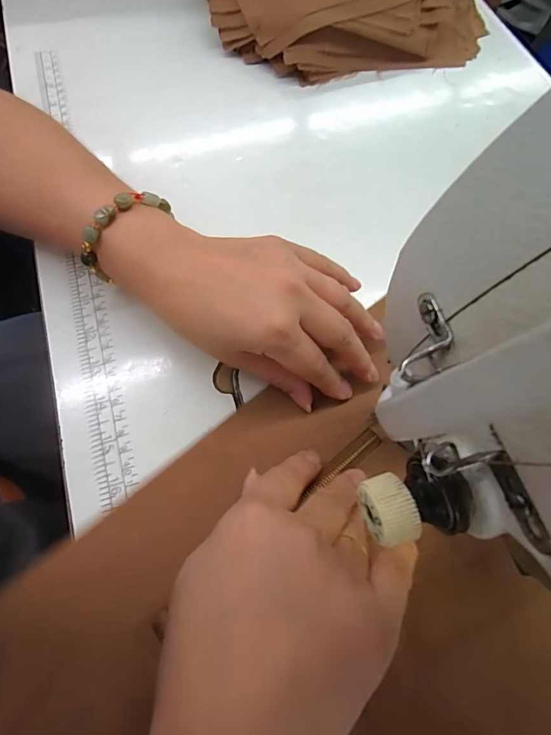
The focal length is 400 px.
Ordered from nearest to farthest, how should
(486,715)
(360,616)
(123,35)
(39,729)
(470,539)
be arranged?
(360,616) < (39,729) < (486,715) < (470,539) < (123,35)

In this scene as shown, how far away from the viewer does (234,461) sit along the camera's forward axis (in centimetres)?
25.5

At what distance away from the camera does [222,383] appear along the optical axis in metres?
0.271

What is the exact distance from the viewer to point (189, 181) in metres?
0.444

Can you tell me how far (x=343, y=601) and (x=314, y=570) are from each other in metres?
0.014

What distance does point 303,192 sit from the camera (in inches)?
18.10

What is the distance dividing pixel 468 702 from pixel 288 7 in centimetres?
51.1

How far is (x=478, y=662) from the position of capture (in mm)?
239

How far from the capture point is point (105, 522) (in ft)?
0.771

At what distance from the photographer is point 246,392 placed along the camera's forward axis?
0.271 meters

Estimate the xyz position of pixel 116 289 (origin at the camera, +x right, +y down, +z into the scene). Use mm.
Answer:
(-118, -60, 274)

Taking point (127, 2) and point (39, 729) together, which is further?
point (127, 2)

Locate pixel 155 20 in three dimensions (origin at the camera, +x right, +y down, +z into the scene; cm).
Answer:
(-12.5, -36.3, 35.4)

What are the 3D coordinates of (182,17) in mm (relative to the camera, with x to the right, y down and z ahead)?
(-99, -371, 361)

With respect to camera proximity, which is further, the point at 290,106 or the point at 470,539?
the point at 290,106

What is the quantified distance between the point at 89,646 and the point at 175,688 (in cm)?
9.0

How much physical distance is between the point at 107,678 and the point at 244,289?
0.207 metres

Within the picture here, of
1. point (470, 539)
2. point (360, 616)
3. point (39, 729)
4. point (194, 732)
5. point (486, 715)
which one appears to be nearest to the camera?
point (194, 732)

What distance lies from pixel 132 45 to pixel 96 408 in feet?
1.191

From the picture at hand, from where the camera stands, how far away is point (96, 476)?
9.51 inches

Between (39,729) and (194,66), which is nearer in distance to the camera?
(39,729)

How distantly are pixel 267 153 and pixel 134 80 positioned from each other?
6.18 inches

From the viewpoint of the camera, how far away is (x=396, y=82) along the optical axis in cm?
38.1
